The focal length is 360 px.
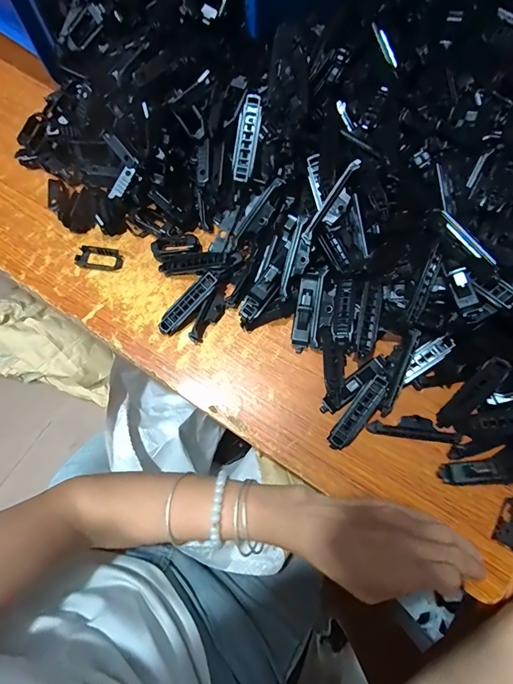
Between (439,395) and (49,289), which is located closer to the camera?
(439,395)

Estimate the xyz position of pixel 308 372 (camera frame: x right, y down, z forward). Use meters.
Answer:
(0.051, 0.030, 0.354)

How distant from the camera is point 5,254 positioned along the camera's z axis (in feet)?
1.294

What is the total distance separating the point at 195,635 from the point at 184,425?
23.3 cm

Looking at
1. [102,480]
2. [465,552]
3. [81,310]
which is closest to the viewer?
[465,552]

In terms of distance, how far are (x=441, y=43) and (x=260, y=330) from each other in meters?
0.382

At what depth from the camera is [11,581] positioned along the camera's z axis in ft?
0.771

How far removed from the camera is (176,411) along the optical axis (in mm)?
512

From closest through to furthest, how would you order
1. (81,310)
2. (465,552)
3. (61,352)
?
(465,552), (81,310), (61,352)

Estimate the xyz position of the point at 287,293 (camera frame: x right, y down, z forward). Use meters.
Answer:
(0.031, -0.049, 0.354)

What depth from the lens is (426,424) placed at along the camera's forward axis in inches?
12.66

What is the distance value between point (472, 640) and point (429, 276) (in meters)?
0.288

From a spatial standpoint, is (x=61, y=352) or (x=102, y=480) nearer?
(x=102, y=480)

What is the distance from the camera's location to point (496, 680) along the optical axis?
24.3 cm

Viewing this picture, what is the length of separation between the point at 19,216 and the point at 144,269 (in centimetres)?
16.7

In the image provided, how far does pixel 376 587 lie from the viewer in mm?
260

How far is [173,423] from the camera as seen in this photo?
486 mm

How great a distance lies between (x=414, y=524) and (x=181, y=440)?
315 mm

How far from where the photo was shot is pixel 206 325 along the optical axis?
368 mm

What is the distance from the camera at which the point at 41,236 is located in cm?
40.4

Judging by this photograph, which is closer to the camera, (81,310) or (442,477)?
(442,477)

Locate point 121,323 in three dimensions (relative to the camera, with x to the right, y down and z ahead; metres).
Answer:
(-0.142, -0.019, 0.373)

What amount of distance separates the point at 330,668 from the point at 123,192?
92.8 centimetres
